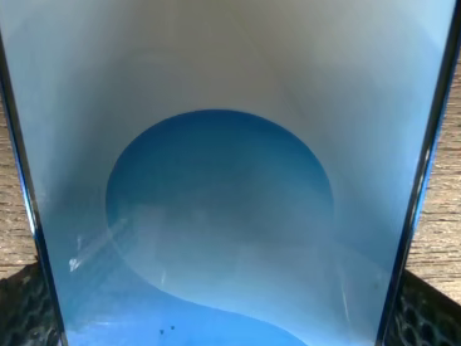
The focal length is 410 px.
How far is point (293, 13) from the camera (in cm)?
6.4
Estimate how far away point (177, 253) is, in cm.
8.4
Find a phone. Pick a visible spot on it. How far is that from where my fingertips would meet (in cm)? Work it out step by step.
Where the fingertips would meet: at (224, 288), depth ≈ 9.5 cm
Phone: at (220, 79), depth ≈ 6.9 cm
Forward = object depth - fingertip depth = 6.9 - 9.5 = -2.6 cm
Right of the fingertips ≈ 0.0 cm
Down from the fingertips ≈ -4.5 cm
Distance = sqrt(forward^2 + right^2 + down^2) = sqrt((-2.6)^2 + 0.0^2 + (-4.5)^2) = 5.2 cm
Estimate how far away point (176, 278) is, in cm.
8.7
